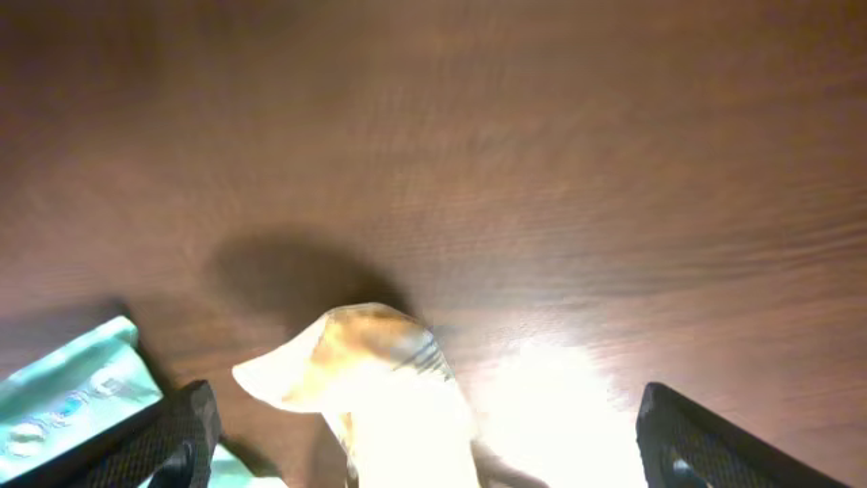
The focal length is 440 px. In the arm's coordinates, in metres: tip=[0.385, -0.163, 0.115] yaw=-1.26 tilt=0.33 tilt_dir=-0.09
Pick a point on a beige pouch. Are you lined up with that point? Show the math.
Beige pouch: at (366, 366)
Spot straight below the gripper: (397, 281)
Gap right in the picture ≈ -0.015 m
Gap up in the picture ≈ -0.023 m
Picture right, in the arm's axes = (cos(yaw), sin(yaw)) = (cos(-1.26), sin(-1.26)) = (0.306, -0.952)
Picture up, in the arm's axes = (-sin(yaw), cos(yaw)) = (0.952, 0.306)
Move = gap right * picture right + gap up * picture up = -0.015 * (0.306, -0.952) + (-0.023) * (0.952, 0.306) = (-0.026, 0.007) m
Goal = tip + move = (0.385, -0.163) + (-0.026, 0.007) = (0.359, -0.156) m
Distance to move = sqrt((-0.026)^2 + 0.007^2) = 0.027 m
Lined up (within 0.02 m)? 0.027 >= 0.02, so no
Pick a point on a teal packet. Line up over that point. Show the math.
Teal packet: at (68, 393)
Spot straight below the gripper: (397, 281)
Gap right in the picture ≈ -0.134 m
Gap up in the picture ≈ -0.037 m
Picture right, in the arm's axes = (cos(yaw), sin(yaw)) = (cos(-1.26), sin(-1.26)) = (0.306, -0.952)
Picture up, in the arm's axes = (-sin(yaw), cos(yaw)) = (0.952, 0.306)
Move = gap right * picture right + gap up * picture up = -0.134 * (0.306, -0.952) + (-0.037) * (0.952, 0.306) = (-0.076, 0.116) m
Goal = tip + move = (0.385, -0.163) + (-0.076, 0.116) = (0.309, -0.047) m
Distance to move = sqrt((-0.076)^2 + 0.116^2) = 0.139 m
Already lined up (within 0.02 m)? 0.139 >= 0.02, so no
